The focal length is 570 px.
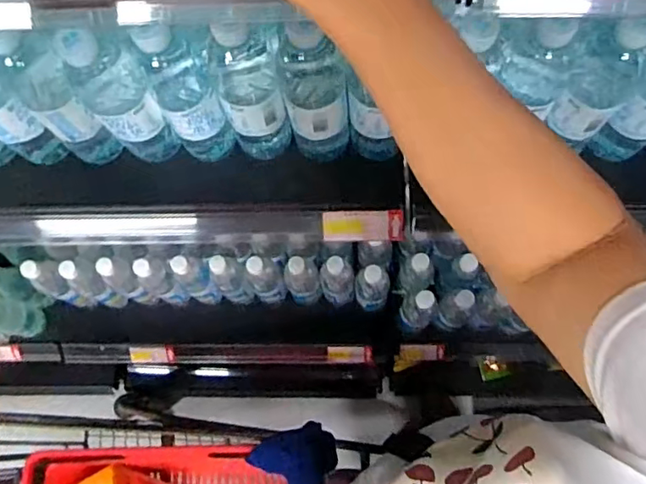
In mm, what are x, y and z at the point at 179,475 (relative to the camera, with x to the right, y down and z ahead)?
(-260, 425, 1043)

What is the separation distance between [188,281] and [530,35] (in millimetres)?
736

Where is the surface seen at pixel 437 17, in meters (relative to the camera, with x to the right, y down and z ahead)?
(0.050, -0.099, 0.249)

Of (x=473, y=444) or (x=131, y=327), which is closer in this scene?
(x=473, y=444)

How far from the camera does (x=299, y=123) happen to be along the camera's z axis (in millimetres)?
575

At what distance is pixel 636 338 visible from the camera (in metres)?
0.272

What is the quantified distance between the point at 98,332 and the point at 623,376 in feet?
4.341

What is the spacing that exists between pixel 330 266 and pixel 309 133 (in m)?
0.435

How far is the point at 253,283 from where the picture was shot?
1079 millimetres

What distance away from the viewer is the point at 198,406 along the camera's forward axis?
4.789ft

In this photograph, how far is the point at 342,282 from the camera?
40.66 inches

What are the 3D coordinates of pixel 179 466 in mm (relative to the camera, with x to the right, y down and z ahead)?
(-256, 401, 1021)

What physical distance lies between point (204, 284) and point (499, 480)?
2.546 ft

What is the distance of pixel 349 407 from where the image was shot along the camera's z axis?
1435mm

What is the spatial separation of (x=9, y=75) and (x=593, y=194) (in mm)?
504

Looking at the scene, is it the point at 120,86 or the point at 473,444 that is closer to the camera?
the point at 473,444

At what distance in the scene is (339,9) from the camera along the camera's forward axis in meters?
0.219

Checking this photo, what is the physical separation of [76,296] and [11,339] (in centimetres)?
18.5

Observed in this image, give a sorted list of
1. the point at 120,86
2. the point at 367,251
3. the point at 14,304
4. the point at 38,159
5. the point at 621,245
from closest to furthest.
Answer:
the point at 621,245 → the point at 120,86 → the point at 38,159 → the point at 367,251 → the point at 14,304

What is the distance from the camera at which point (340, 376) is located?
4.584ft

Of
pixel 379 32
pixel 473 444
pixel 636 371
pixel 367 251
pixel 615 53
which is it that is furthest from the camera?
pixel 367 251

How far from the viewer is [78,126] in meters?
0.590

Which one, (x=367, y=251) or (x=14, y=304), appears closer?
(x=367, y=251)
